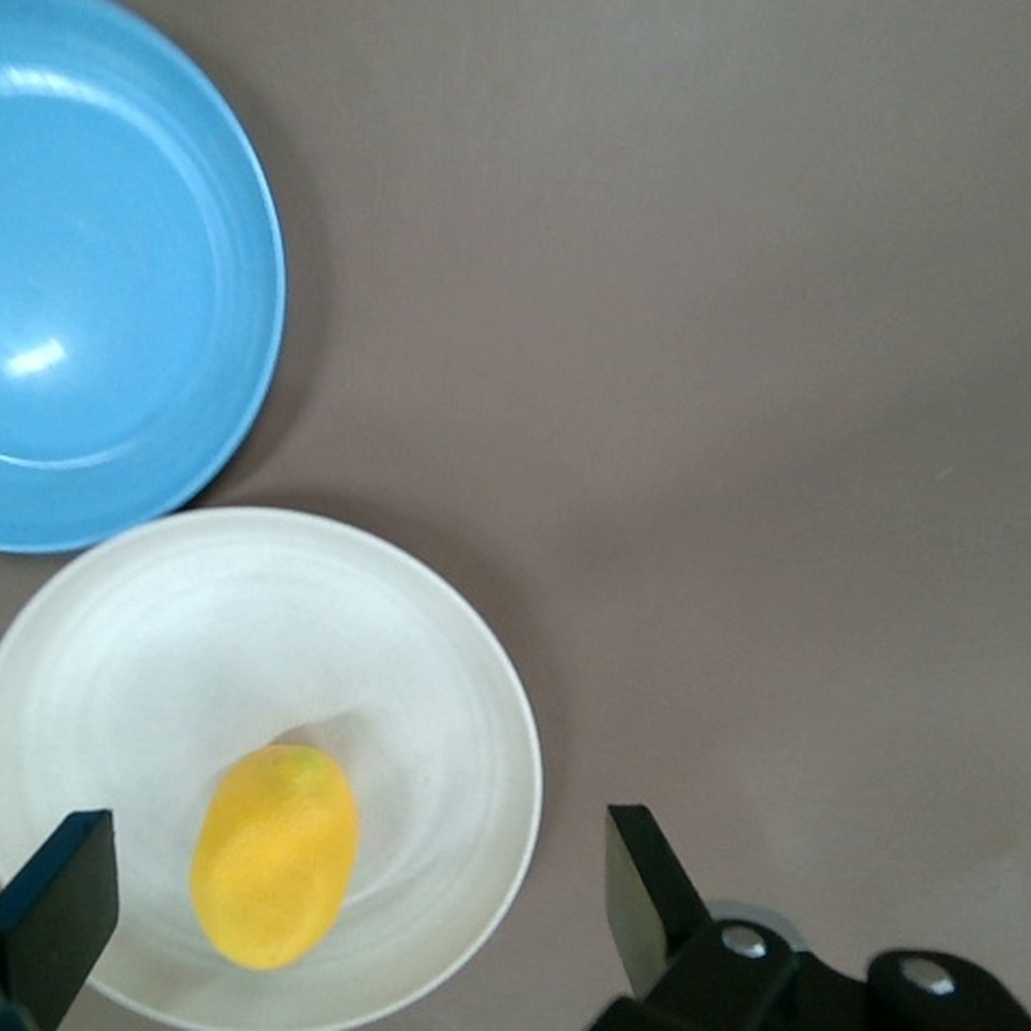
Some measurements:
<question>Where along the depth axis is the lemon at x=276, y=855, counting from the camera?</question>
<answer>I'd say 285mm.</answer>
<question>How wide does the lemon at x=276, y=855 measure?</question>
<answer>Around 58mm, I'd say.</answer>
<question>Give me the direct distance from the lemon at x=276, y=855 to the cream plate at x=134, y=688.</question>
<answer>94mm or so.</answer>
